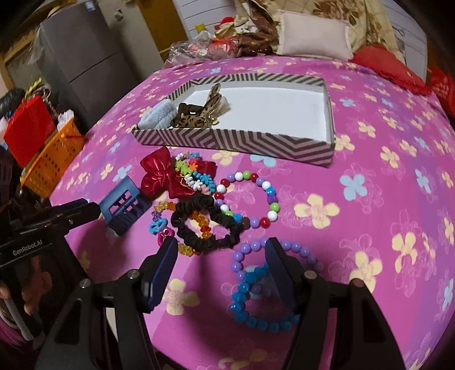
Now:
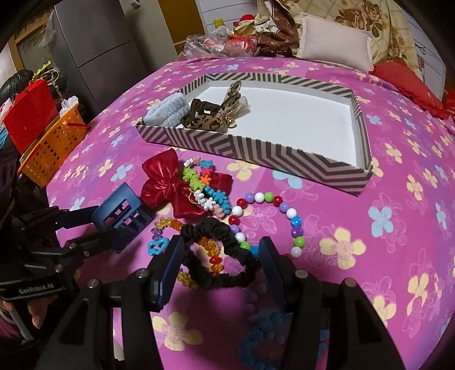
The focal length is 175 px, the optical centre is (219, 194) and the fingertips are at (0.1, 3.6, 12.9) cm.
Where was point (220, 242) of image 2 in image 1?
[207, 211]
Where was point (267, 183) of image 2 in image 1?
[246, 165]
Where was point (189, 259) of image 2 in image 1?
[184, 231]
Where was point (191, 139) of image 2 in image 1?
[180, 137]
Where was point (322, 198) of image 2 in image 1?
[294, 172]
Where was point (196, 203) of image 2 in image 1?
[187, 186]
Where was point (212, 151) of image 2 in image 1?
[198, 145]
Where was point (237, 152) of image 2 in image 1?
[219, 143]
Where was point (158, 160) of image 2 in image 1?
[154, 157]
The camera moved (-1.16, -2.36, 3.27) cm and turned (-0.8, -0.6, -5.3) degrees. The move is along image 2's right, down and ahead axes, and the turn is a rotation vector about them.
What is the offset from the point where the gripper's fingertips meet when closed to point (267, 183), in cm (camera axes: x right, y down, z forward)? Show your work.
Match in image 1: (246, 165)
Lens distortion: small
Without the rotation = (246, 165) rotated by (0.8, 0.6, 5.3) degrees = (251, 165)
Parallax in y = 165 - 183 = -18 px
Pixels from centre = 165 - 194 = -29 px
Depth = (focal length * move down - pixels from centre * move ahead) / parallax = (175 * (-2.36) - (-29) * 3.27) / (-18) = (-413 - (-94.83)) / (-18) = -318.17 / (-18) = 17.7 cm
Right of the camera ~ 5.0 cm
Down from the camera ~ -1.2 cm
Offset = (right, down, depth) - fingertips = (5.0, -1.2, 17.7) - (0.1, 3.6, 12.9) = (4.9, -4.8, 4.8) cm
Is that point where the fingertips would close? no
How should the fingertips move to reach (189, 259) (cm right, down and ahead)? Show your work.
Match in image 1: (184, 231)
Lens distortion: too large to triangulate
Depth by eye ~ 13.5 cm
Right of the camera ~ -2.4 cm
Down from the camera ~ 5.3 cm
Offset = (right, down, depth) - fingertips = (-2.4, 5.3, 13.5) - (0.1, 3.6, 12.9) = (-2.5, 1.7, 0.6) cm
Is that point where the fingertips would close? maybe
